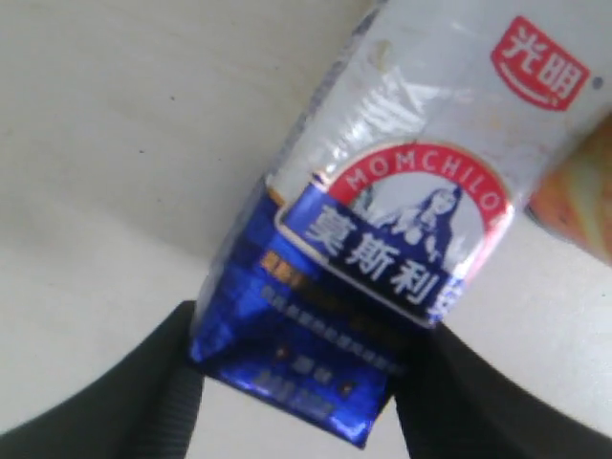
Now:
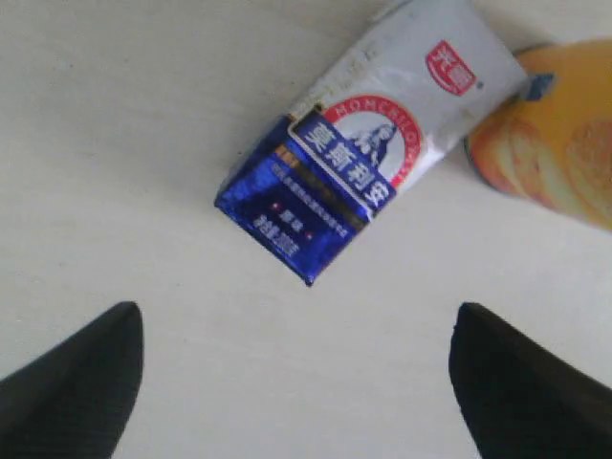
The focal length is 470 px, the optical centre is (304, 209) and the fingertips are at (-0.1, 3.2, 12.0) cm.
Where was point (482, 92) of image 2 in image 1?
[602, 94]
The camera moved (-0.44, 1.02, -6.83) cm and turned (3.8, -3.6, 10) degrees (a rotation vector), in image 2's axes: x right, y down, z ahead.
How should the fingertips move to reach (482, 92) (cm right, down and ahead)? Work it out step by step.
Match in image 1: (602, 94)
Lens distortion: small
Without the rotation = (602, 94) rotated by (-3.8, 3.6, -10) degrees = (616, 69)
Parallax in x = 616 - 482 = 134 px
Pixels from centre = 616 - 304 = 312 px
Depth = (focal length · move right - pixels from centre · move ahead) / parallax = (470 · (-0.44) - 312 · (-6.83)) / 134 = (-206.8 - (-2130.96)) / 134 = 1924.16 / 134 = 14.4 cm
Right of the camera = (x - centre x) · depth / focal length = (482 - 304) · 14.4 / 470 = 5.5 cm
Down from the camera = (y - centre y) · depth / focal length = (92 - 209) · 14.4 / 470 = -3.6 cm
Offset = (right, down, depth) - fingertips = (5.5, -3.6, 14.4) - (-0.1, 3.2, 12.0) = (5.6, -6.8, 2.4) cm
Between the fingers? no
